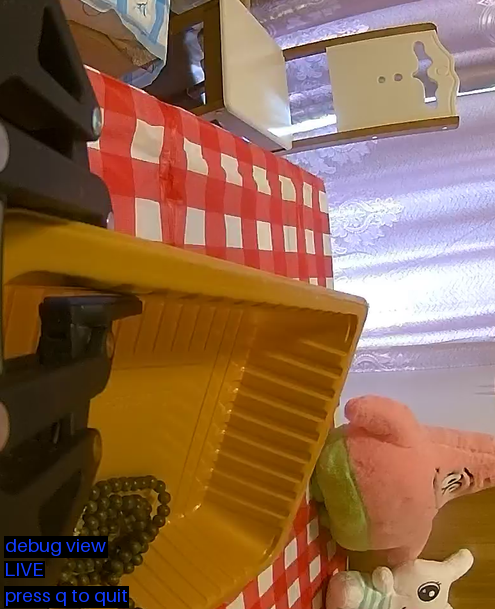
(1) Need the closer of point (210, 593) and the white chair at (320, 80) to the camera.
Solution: point (210, 593)
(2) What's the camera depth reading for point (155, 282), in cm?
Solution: 13 cm
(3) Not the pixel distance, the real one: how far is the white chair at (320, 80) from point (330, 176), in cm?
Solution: 32 cm
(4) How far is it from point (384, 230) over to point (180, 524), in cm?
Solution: 121 cm
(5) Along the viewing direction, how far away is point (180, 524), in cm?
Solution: 28 cm
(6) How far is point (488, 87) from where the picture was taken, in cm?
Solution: 117 cm
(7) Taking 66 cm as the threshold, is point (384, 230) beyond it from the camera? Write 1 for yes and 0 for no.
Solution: 1
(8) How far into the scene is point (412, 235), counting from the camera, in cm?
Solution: 132 cm
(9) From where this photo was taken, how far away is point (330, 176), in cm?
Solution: 142 cm
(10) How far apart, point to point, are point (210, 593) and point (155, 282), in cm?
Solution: 20 cm
